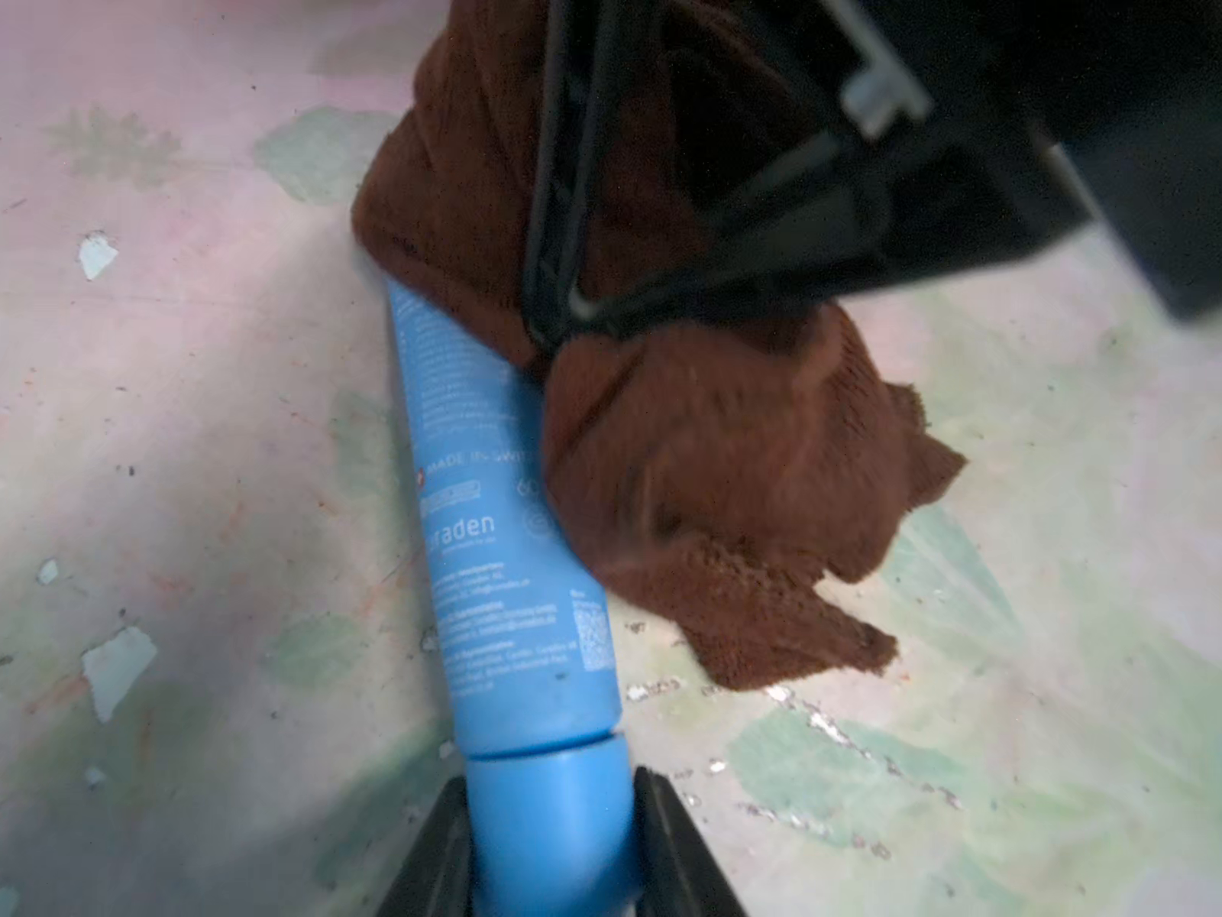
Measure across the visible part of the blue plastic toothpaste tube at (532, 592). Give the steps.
True size ≈ 2.8 cm
Endpoints: (433, 607), (598, 583)
Apparent size = √((598 − 433)² + (607 − 583)²) = 167 px
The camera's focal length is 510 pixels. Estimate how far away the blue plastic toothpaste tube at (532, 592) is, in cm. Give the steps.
Depth = focal length × true size / apparent size = 510 × 2.8 / 167 = 8.6 cm
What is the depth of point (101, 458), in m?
0.112
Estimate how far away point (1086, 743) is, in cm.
10.8
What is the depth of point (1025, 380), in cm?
12.8
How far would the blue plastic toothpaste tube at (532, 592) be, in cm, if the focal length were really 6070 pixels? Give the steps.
Depth = focal length × true size / apparent size = 6070 × 2.8 / 167 = 101.8 cm
